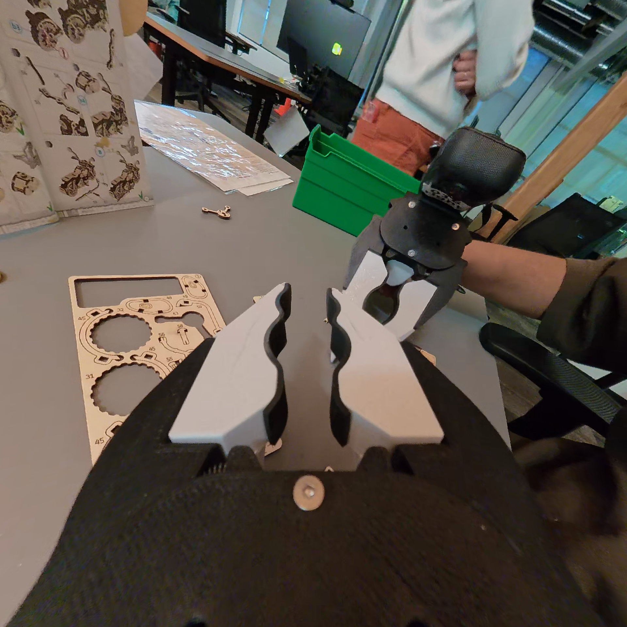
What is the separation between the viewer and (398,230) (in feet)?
0.730

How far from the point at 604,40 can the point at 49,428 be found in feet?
18.648

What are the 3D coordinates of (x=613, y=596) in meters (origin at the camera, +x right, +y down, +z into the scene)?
(0.190, 0.179, 0.166)

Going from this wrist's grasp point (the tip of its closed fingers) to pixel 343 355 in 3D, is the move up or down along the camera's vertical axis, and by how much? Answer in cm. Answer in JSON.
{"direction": "down", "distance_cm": 3.1}

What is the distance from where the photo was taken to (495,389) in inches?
12.65

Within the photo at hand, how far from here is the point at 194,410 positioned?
70 millimetres

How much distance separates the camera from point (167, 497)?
49mm

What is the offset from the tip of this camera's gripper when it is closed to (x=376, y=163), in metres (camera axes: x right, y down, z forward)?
(0.134, -0.306, 0.409)

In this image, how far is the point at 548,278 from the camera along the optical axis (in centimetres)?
32.5

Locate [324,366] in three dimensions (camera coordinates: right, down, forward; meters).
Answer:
(0.010, 0.047, 0.231)

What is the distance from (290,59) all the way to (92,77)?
3.542 meters

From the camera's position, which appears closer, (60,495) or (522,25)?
(60,495)

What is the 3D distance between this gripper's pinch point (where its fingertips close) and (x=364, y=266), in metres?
0.091

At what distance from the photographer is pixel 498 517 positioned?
50 millimetres

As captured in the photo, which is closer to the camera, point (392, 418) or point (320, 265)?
point (392, 418)

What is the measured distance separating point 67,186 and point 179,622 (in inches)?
11.72

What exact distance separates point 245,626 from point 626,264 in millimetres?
452

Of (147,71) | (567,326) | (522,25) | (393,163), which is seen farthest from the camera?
(147,71)

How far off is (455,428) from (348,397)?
1.08 inches

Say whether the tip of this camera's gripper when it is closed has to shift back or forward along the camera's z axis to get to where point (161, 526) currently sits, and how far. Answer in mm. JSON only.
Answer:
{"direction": "back", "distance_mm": 107}

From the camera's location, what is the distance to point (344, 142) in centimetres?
54.3

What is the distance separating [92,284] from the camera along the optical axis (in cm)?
19.1

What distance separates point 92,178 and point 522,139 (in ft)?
21.627

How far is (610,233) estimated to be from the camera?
1625 mm

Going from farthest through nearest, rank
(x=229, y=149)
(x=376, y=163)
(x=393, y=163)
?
1. (x=393, y=163)
2. (x=376, y=163)
3. (x=229, y=149)

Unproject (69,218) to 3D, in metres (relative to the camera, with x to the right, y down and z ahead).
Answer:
(-0.209, -0.081, 0.225)

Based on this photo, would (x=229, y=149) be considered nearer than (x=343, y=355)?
No
